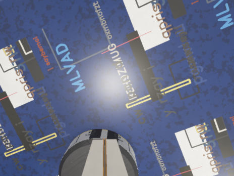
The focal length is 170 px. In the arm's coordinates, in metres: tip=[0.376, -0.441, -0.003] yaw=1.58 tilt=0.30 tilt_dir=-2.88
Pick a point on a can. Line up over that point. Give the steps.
Can: pixel (80, 154)
Going straight down, the gripper lands at: (109, 114)
Gap right in the picture ≈ -0.027 m
Gap up in the picture ≈ -0.032 m
Picture right, in the arm's axes = (cos(yaw), sin(yaw)) = (cos(1.58), sin(1.58)) = (-0.009, 1.000)
Picture up, in the arm's axes = (-sin(yaw), cos(yaw)) = (-1.000, -0.009)
Move = gap right * picture right + gap up * picture up = -0.027 * (-0.009, 1.000) + (-0.032) * (-1.000, -0.009) = (0.032, -0.027) m
Goal = tip + move = (0.376, -0.441) + (0.032, -0.027) = (0.408, -0.468) m
Length of the move = sqrt(0.032^2 + (-0.027)^2) = 0.042 m
Lined up already (within 0.02 m)? 0.042 >= 0.02, so no
